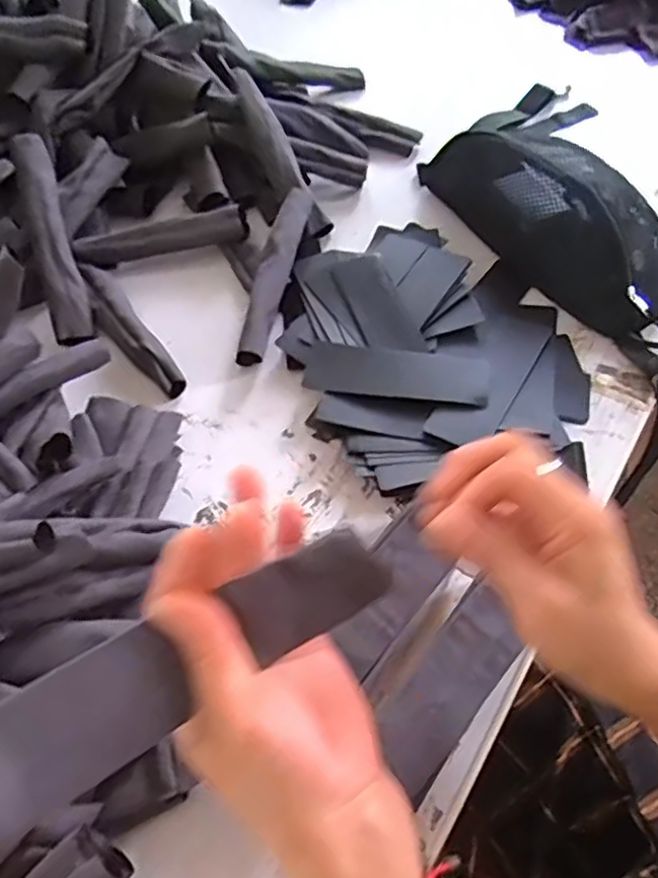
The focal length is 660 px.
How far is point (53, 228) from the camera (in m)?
0.575
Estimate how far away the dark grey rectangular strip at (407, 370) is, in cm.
53.9
